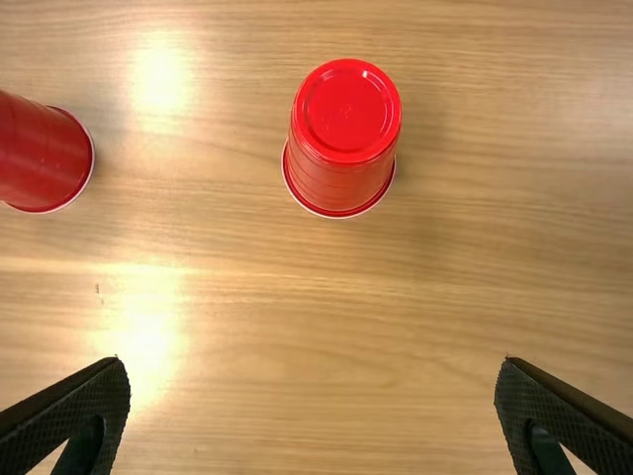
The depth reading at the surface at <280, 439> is 31.9 centimetres.
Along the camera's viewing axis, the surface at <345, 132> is 21.7 centimetres out.
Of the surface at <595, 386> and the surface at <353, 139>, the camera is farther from the surface at <595, 386>.
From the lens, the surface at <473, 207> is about 32.7 centimetres away.
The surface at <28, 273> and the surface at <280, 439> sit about 26.2 centimetres from each other.
